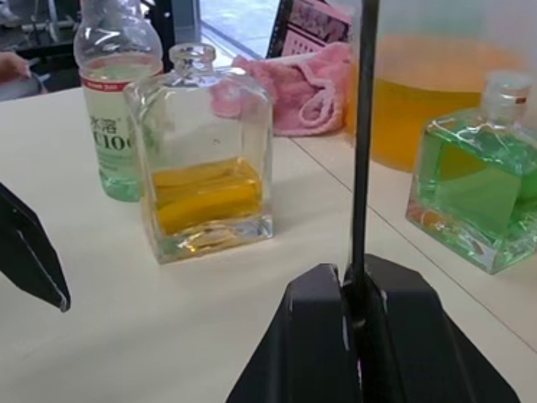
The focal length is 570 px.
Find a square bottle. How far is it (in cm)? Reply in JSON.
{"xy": [199, 157], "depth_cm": 38.3}
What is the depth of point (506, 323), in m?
0.362
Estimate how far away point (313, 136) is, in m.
0.579
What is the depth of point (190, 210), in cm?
39.7
